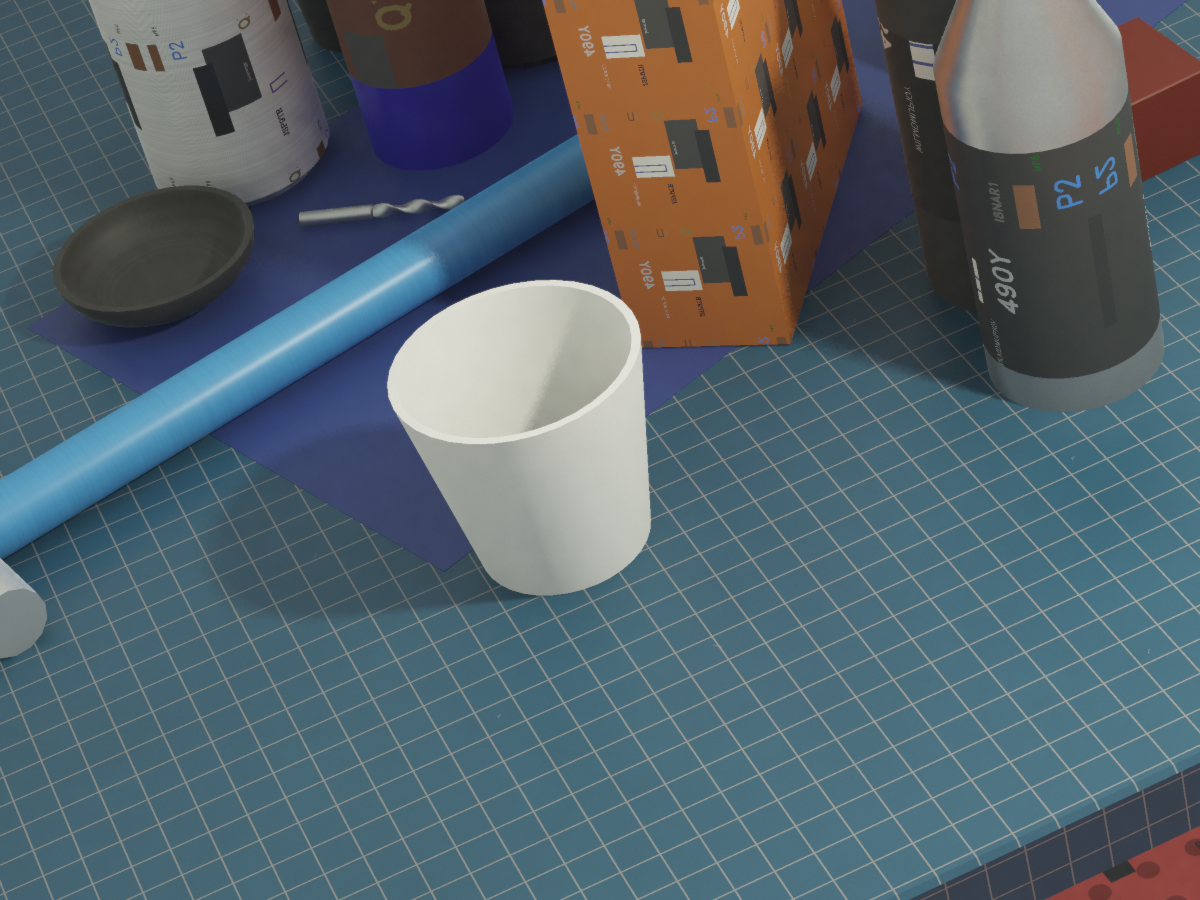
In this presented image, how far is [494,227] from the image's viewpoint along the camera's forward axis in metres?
1.269

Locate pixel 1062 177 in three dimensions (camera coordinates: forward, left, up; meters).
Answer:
(1.081, -0.150, 0.088)

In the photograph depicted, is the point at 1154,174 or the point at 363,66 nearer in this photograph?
the point at 1154,174

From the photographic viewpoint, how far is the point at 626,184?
3.847ft

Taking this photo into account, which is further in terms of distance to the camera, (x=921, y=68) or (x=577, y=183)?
(x=577, y=183)

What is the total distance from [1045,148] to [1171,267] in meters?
0.136

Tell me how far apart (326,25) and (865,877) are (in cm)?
56.1

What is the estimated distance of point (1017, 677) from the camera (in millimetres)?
1048

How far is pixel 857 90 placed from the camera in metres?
1.306

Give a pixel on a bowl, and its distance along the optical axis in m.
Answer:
(155,256), 1.332 m

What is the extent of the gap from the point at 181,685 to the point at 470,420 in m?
0.133

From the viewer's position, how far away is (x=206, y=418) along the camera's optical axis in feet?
4.014

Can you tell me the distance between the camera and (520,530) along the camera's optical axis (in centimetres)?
110.1

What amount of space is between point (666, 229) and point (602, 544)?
131 mm

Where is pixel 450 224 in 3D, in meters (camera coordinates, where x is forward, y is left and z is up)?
(1.266, 0.057, 0.085)

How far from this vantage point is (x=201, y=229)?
52.45 inches

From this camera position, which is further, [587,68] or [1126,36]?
[1126,36]

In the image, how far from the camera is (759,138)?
3.829ft
